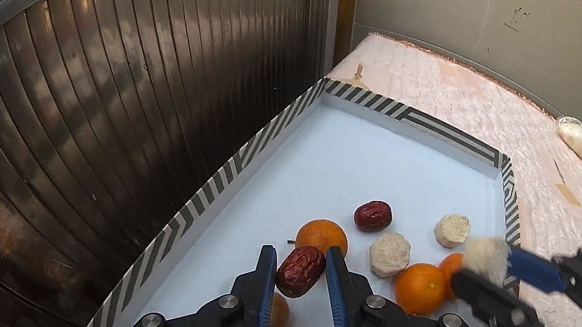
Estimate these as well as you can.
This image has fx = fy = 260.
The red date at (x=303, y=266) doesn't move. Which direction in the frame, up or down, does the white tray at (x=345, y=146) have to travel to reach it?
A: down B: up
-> A
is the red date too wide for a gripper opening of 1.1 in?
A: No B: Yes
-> A
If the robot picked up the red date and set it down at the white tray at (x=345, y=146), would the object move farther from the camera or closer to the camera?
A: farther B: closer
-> A
